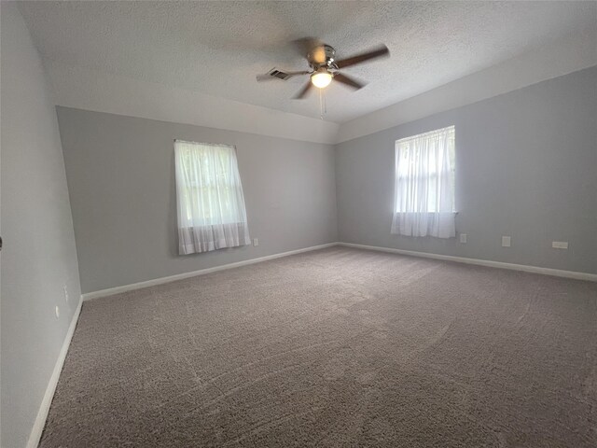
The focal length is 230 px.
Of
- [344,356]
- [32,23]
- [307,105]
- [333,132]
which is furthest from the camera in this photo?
[333,132]

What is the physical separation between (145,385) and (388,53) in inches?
117

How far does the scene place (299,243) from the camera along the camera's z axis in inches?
191

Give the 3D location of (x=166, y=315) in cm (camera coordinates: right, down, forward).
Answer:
(-129, 90, 229)

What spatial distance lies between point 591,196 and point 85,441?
4.56 meters

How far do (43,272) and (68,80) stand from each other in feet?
7.32

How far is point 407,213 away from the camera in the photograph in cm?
405

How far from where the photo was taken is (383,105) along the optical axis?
3.93 metres

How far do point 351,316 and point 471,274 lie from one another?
1969 millimetres

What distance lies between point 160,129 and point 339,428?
3786mm

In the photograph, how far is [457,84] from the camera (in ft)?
10.4

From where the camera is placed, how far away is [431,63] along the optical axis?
8.88 feet

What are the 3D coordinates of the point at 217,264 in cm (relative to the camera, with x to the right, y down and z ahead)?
(-131, 66, 380)

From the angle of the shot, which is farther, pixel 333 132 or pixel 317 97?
pixel 333 132

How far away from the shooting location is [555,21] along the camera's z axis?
211 centimetres

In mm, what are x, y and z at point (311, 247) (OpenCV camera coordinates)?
(269, 508, 5012)

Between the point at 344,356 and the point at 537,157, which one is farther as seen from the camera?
the point at 537,157

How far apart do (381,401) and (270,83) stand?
328cm

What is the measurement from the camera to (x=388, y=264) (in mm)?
3656

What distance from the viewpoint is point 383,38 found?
2250 millimetres

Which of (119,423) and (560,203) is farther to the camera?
(560,203)

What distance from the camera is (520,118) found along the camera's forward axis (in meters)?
2.91

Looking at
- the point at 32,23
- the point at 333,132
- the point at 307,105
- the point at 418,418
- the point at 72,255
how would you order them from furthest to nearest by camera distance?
the point at 333,132 → the point at 307,105 → the point at 72,255 → the point at 32,23 → the point at 418,418
